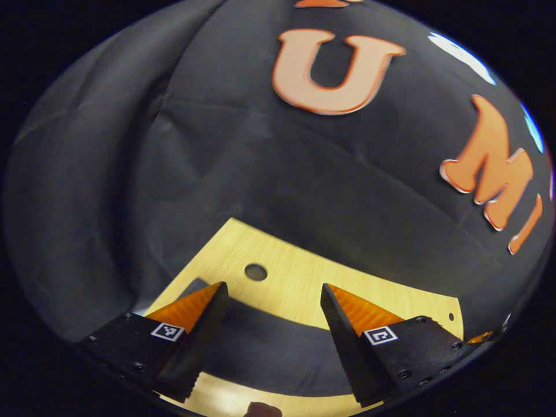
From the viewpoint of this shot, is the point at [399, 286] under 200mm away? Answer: Nope.
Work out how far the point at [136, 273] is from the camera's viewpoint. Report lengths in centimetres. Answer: 60.7cm.
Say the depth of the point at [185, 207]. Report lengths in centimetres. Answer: 59.2cm.
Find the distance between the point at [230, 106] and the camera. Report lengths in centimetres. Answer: 41.2cm.
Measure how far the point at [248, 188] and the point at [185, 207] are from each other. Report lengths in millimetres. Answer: 251mm.
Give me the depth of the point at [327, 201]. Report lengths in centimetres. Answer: 45.2cm.
